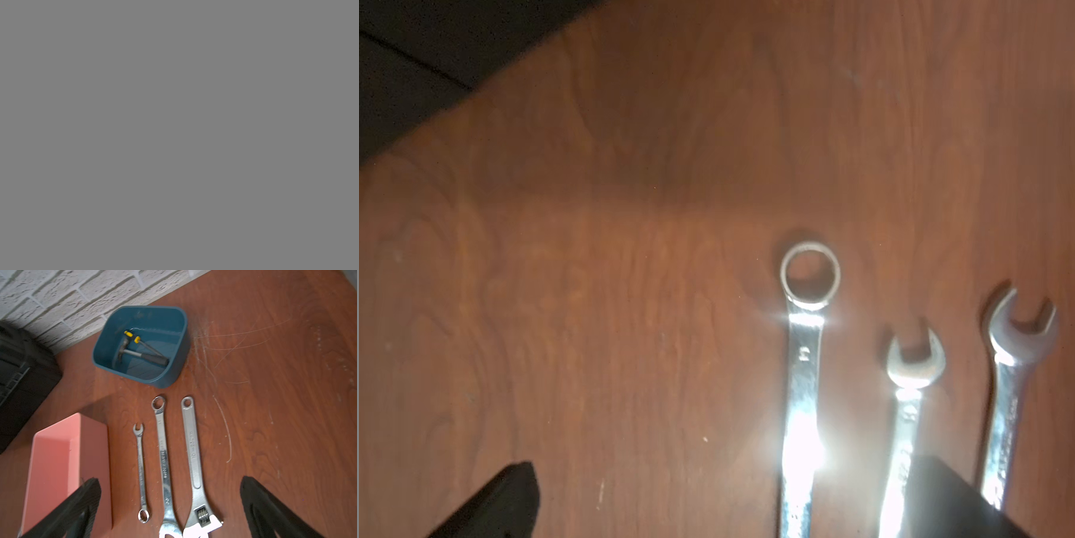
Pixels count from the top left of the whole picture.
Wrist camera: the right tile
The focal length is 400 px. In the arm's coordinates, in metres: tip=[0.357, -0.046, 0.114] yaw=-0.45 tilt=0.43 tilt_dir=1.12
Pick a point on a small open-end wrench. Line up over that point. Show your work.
Small open-end wrench: pixel (907, 410)
Spot straight below the gripper: (729, 335)
Error right in the picture ≈ 0.091 m
Error up in the picture ≈ -0.036 m
Picture right, in the arm's axes = (cos(yaw), sin(yaw)) = (cos(-0.45), sin(-0.45)) = (0.900, -0.435)
Picture up, in the arm's axes = (-sin(yaw), cos(yaw)) = (0.435, 0.900)
Move = error right * picture right + error up * picture up = 0.091 * (0.900, -0.435) + (-0.036) * (0.435, 0.900) = (0.066, -0.072) m
New position = tip + move = (0.357, -0.046) + (0.066, -0.072) = (0.423, -0.118) m
Length of the move = sqrt(0.066^2 + (-0.072)^2) = 0.098 m
Lined up already (within 0.02 m)? 0.098 >= 0.02, so no
